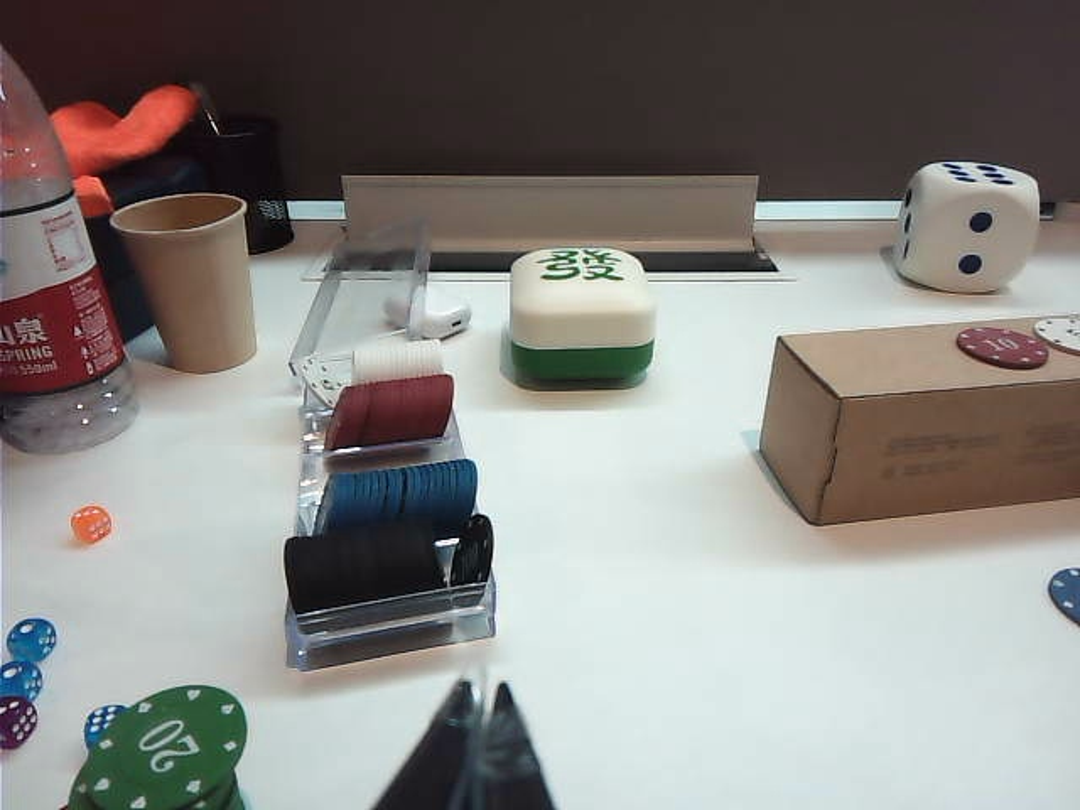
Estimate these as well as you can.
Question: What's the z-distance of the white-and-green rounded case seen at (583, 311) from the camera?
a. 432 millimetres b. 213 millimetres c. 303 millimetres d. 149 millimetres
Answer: a

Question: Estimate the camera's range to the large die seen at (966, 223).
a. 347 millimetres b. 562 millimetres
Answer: b

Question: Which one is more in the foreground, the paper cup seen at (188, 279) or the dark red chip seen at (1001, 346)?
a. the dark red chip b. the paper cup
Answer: a

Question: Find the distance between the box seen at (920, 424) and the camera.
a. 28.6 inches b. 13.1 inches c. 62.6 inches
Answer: b

